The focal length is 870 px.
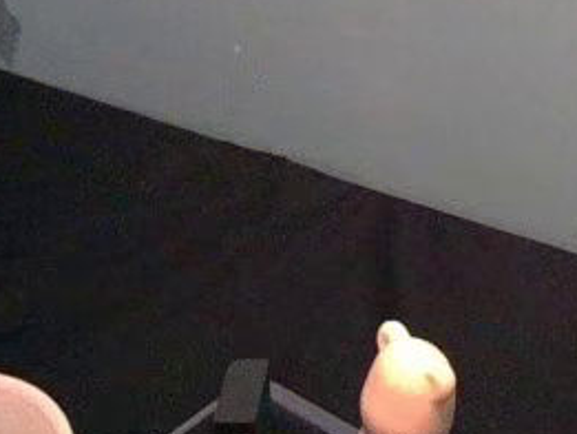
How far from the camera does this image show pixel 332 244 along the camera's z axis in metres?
0.517

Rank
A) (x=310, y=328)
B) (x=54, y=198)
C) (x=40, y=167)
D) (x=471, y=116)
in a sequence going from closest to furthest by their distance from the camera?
1. (x=310, y=328)
2. (x=471, y=116)
3. (x=54, y=198)
4. (x=40, y=167)

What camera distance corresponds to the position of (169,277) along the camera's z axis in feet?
1.690

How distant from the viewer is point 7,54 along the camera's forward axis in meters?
0.869

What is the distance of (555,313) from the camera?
0.434 meters

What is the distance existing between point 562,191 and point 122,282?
0.253 metres

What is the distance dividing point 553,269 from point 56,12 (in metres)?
0.509

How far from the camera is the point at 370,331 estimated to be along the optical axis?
1.464ft

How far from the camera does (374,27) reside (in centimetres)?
52.0

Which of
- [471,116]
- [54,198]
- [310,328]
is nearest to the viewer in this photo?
[310,328]

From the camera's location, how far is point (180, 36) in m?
0.662

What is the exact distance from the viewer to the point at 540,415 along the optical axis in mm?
385

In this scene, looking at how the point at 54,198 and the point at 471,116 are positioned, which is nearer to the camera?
the point at 471,116

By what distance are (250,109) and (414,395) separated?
0.495m

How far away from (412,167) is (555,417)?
208mm

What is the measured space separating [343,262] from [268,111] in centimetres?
16.9

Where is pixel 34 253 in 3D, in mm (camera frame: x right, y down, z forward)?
(-152, 20, 559)

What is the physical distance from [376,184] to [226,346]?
0.176 m

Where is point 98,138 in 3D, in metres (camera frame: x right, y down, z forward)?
(-0.146, -0.063, 0.701)

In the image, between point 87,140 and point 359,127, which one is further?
point 87,140

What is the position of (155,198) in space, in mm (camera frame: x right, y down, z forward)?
(-87, -14, 601)

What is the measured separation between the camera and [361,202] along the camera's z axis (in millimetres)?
551

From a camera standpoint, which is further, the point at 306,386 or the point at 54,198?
the point at 54,198
